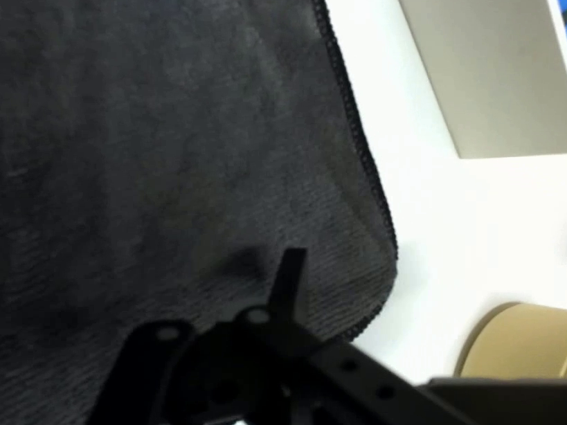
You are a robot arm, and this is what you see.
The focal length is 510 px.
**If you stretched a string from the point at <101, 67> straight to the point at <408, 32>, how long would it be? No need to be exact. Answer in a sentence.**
The point at <101, 67> and the point at <408, 32> are 0.12 m apart.

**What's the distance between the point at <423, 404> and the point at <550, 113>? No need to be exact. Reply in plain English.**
Straight-line distance, the point at <423, 404> to the point at <550, 113>: 0.14 m.

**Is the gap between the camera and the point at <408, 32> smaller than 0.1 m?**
no

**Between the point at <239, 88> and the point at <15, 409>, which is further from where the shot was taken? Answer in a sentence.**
Of the two, the point at <15, 409> and the point at <239, 88>, the farther is the point at <239, 88>.

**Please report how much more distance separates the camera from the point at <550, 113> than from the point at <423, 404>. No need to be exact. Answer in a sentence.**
The offset in depth of the point at <550, 113> relative to the point at <423, 404> is 0.10 m.

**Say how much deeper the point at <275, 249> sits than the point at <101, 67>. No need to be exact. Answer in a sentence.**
Relative to the camera, the point at <275, 249> is deeper than the point at <101, 67> by 0.03 m.

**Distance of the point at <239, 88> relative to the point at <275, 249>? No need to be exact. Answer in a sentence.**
The segment joining the point at <275, 249> and the point at <239, 88> has a length of 0.05 m.

